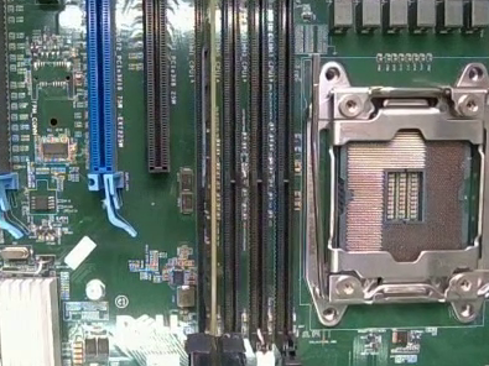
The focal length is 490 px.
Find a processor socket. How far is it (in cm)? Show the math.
Position in the image: (402, 160)
Opposite edges: (400, 87), (402, 301)
Apparent size = √((402 − 400)² + (301 − 87)²) = 214 px
True size ≈ 8.3 cm
Distance = focal length × true size / apparent size = 490 × 8.3 / 214 = 19.0 cm
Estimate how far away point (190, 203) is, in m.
0.19
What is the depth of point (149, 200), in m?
0.19
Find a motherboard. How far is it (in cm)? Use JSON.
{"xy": [216, 114], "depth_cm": 18.7}
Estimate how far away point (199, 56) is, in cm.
18.5
